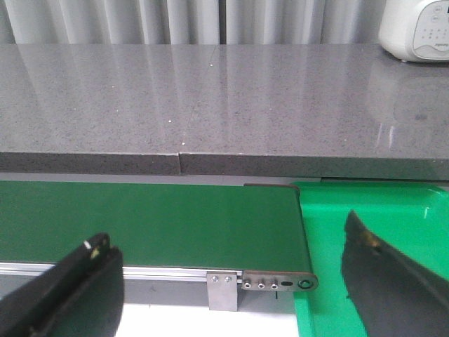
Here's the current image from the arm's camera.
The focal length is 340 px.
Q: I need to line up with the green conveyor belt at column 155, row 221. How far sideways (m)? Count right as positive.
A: -0.091
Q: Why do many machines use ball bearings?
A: Ball bearings reduce friction between moving parts so that they turn more smoothly and wear less.
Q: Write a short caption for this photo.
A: A green conveyor belt runs beside a speckled grey countertop, seen between two dark gripper fingers.
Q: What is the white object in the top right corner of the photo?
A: It is a rounded white appliance with a panel of small markings on its front, only partly in view.
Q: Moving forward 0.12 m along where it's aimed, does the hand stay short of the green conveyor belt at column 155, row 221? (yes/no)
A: yes
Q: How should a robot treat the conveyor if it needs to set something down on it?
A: It should lower the item gently onto the flat belt surface and keep its fingers clear of the metal edge and end roller.
